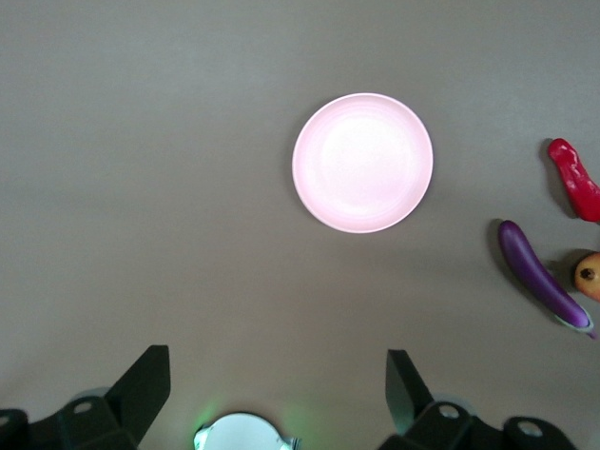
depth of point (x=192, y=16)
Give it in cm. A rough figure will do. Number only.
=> 52
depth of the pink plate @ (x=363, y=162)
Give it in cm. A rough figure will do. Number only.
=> 55
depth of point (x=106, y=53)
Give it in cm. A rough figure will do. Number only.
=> 54
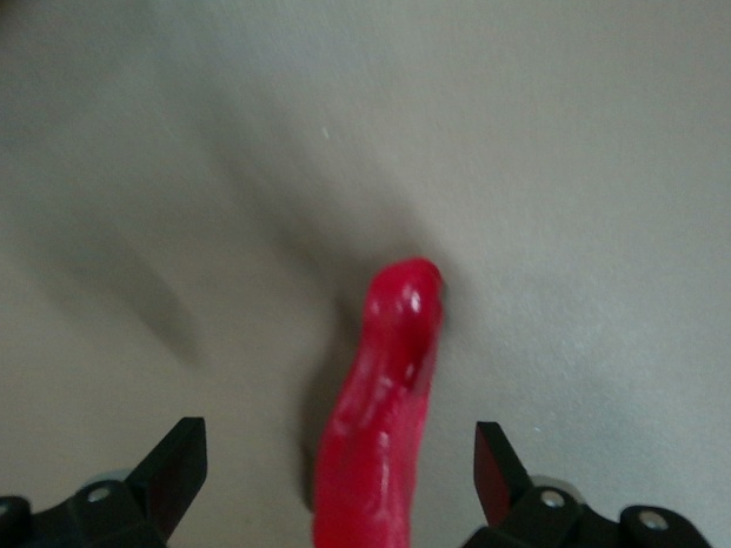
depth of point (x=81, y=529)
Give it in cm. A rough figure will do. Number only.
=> 9
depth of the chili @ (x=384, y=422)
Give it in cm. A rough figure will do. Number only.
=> 15
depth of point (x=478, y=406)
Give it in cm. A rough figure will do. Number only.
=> 19
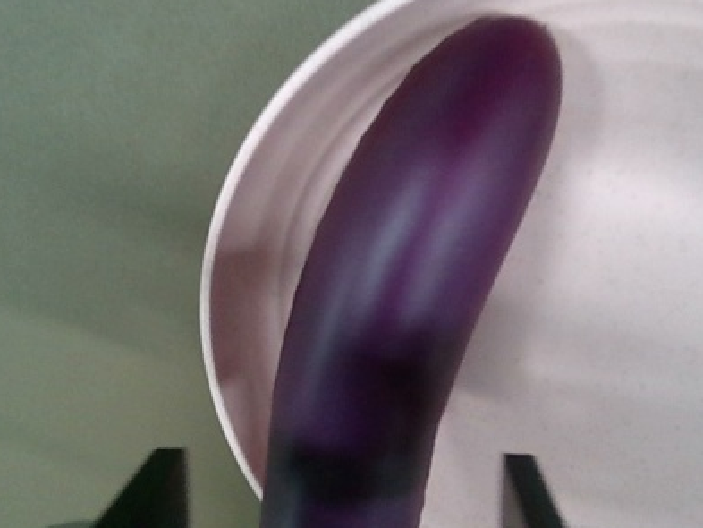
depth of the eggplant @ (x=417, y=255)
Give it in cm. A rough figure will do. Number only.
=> 13
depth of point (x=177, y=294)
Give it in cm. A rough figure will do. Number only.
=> 21
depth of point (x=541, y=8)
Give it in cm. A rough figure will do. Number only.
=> 14
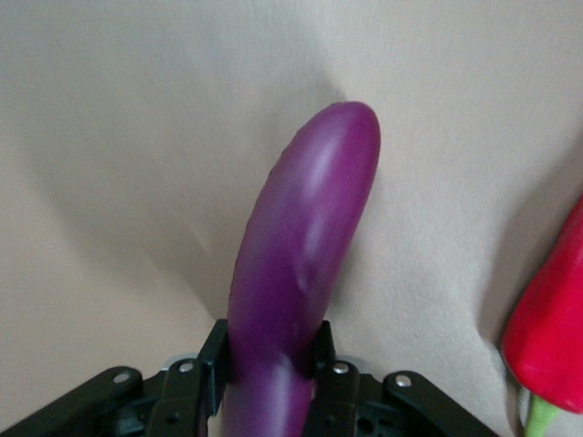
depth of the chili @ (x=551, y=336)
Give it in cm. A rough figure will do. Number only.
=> 14
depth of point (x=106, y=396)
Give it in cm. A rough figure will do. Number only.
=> 10
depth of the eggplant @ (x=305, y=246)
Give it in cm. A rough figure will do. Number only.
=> 12
